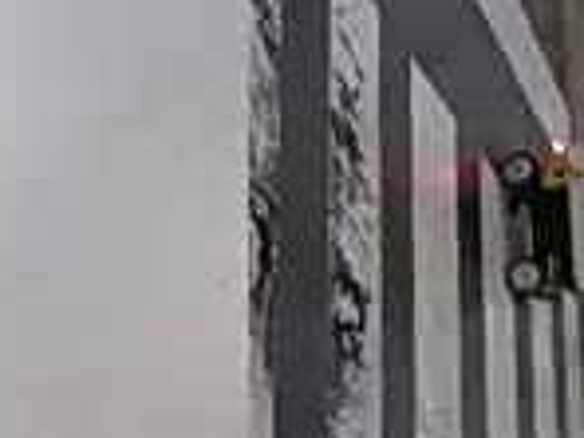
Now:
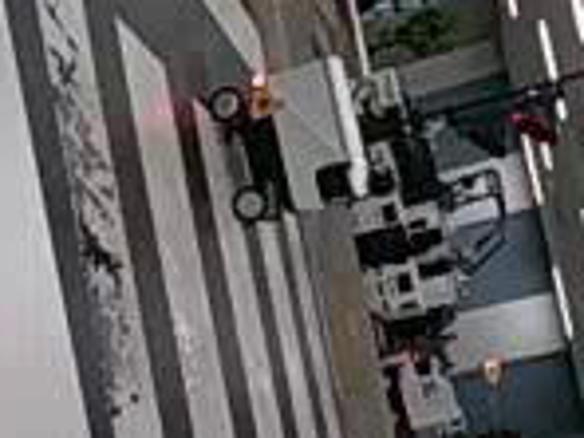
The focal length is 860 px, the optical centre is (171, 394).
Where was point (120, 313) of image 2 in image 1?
[359, 347]
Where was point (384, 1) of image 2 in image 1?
out of view
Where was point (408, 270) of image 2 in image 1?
out of view
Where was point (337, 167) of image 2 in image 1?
out of view
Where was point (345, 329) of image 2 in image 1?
out of view
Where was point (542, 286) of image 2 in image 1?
out of view
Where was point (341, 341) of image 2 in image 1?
out of view
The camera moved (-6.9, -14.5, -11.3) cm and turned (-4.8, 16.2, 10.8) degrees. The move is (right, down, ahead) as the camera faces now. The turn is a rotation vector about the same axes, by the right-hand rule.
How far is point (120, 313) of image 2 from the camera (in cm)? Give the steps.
In image 1: (359, 347)
Lens distortion: small
With the camera's turn undone = (359, 347) rotated by (4.8, -16.2, -10.8) degrees = (96, 264)
Parallax in y = 264 − 313 = -49 px
Pixels from centre = 264 − 394 = -130 px
Depth = (focal length × move down − pixels from centre × move ahead) ÷ parallax = (860 × (-14.5) − (-130) × (-11.3)) ÷ (-49) = (-12470 − 1469) ÷ (-49) = -13939 ÷ (-49) = 284.5 cm
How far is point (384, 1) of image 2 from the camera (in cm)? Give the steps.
In image 1: out of view, so can't triangulate
Depth by eye ≈ 1465.8 cm
